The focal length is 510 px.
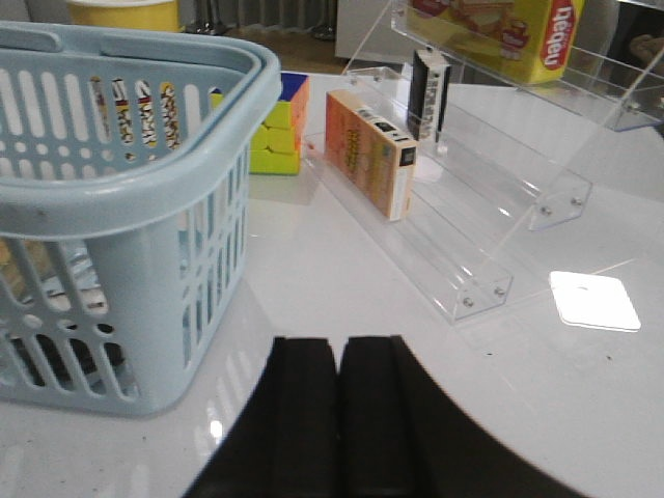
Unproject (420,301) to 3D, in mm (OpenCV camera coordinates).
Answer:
(76, 54, 425)

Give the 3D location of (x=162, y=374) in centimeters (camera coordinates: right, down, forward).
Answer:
(-9.8, 8.0, 30.1)

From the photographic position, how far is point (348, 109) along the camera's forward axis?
533 mm

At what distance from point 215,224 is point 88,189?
12.2 centimetres

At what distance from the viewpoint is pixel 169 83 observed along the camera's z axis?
38.4 cm

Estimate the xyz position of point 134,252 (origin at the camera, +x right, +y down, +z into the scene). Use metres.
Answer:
(-0.087, 0.007, 0.229)

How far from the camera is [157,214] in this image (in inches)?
8.20

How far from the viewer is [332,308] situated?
16.31 inches

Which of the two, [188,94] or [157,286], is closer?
[157,286]

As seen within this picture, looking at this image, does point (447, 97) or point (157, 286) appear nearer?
point (157, 286)

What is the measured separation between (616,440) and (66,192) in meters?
0.339

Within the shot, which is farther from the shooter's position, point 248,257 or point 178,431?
point 248,257

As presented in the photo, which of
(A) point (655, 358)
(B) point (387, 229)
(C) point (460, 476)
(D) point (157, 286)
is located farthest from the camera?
(B) point (387, 229)

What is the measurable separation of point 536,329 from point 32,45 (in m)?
0.439

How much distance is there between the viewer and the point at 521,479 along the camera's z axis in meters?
0.068

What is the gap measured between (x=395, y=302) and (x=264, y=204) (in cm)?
19.2

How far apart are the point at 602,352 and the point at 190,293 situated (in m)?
0.301

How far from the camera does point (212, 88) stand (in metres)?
0.377

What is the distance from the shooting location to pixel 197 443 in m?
0.314

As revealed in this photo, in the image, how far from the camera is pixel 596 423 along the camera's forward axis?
0.332 meters

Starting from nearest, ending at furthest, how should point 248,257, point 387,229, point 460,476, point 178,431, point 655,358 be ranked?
point 460,476 → point 178,431 → point 655,358 → point 248,257 → point 387,229

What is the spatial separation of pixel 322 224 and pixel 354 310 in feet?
0.415

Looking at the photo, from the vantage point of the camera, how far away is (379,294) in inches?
16.95
